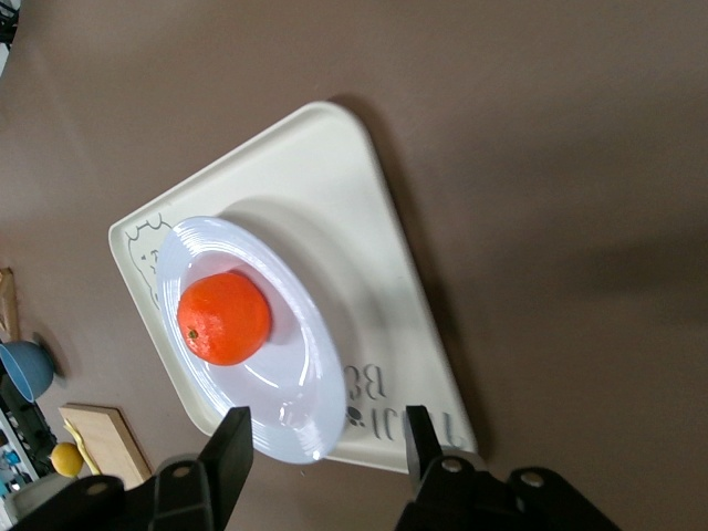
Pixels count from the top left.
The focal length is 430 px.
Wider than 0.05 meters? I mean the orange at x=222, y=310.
Yes.
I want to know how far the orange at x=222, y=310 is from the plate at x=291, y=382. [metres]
Approximately 0.10 meters.
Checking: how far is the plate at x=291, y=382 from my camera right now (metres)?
Approximately 0.38 meters.
